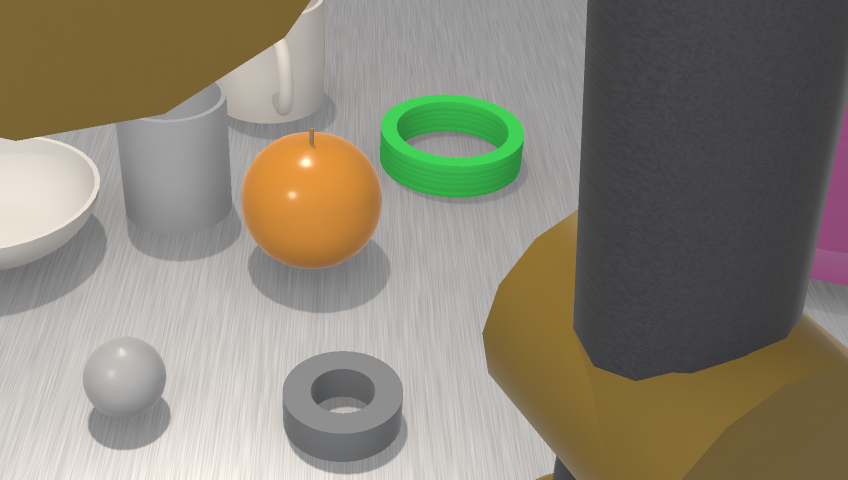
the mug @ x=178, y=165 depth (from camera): 0.67 meters.
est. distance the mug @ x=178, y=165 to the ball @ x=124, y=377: 0.17 meters.
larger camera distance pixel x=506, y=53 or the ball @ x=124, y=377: Pixel x=506, y=53.
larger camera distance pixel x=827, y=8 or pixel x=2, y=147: Pixel x=2, y=147.
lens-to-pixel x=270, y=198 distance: 0.63 meters.
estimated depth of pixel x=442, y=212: 0.73 meters.
